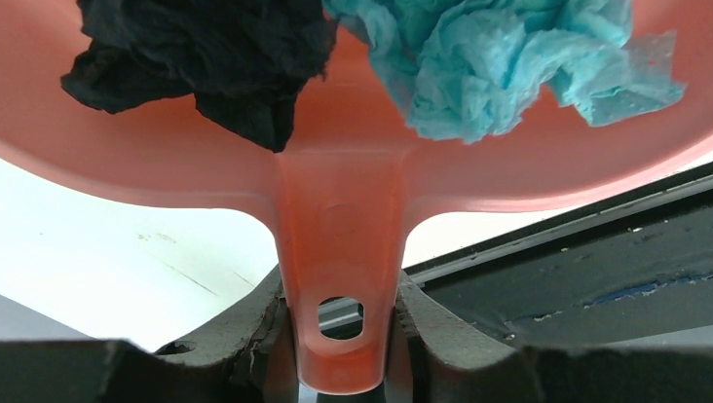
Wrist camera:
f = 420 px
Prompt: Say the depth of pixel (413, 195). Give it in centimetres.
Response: That's 9.9 centimeters.

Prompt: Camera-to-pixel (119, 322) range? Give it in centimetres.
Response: It's about 41.4 centimeters away.

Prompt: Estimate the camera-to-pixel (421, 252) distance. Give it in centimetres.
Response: Depth: 27.9 centimeters.

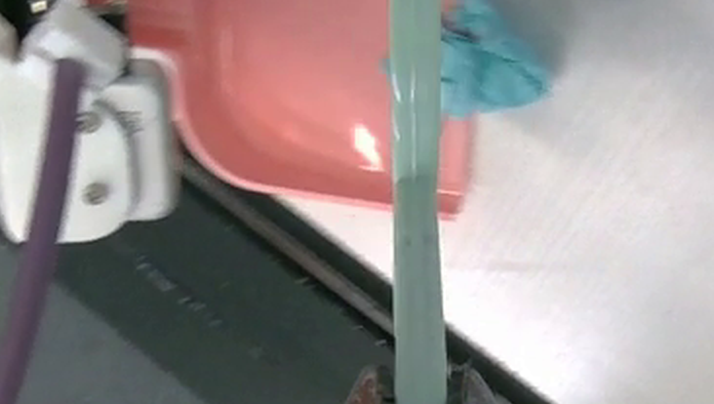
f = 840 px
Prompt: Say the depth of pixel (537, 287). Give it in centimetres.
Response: That's 37.6 centimeters.

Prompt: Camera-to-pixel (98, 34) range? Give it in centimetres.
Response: It's about 22.2 centimeters away.

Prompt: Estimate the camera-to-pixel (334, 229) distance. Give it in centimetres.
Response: Depth: 42.2 centimeters.

